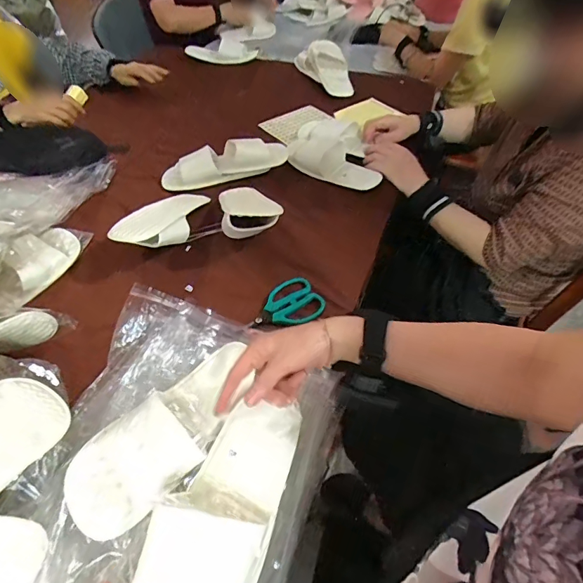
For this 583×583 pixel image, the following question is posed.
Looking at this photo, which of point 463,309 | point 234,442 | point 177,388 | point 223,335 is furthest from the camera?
point 463,309

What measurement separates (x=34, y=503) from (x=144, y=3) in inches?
76.78

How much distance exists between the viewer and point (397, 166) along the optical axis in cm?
83.4

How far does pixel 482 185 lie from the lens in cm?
97.4

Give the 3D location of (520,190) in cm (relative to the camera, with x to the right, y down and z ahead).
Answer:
(42.3, -18.6, 75.3)

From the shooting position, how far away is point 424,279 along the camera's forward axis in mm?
929

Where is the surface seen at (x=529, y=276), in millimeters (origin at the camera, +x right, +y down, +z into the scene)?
(491, -31, 838)

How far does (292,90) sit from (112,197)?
0.684m

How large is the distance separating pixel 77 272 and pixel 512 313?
34.95 inches

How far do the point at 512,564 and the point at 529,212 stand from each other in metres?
0.633

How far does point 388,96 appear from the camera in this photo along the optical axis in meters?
1.182

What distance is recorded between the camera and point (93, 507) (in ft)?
1.434

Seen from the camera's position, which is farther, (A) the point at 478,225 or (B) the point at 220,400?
(A) the point at 478,225

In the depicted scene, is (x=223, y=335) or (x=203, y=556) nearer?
(x=203, y=556)

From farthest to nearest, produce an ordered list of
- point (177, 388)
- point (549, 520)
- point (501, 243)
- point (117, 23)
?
point (117, 23), point (501, 243), point (177, 388), point (549, 520)

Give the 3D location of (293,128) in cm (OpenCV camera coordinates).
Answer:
(0.6, -39.2, 98.0)

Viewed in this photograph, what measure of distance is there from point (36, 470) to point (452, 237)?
793 mm

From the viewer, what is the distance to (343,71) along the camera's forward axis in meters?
1.159

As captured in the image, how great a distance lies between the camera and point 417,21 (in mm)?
1719

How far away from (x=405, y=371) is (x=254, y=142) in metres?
0.619

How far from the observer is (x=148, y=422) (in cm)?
46.3

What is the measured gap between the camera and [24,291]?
659mm

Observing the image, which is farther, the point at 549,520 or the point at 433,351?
the point at 433,351
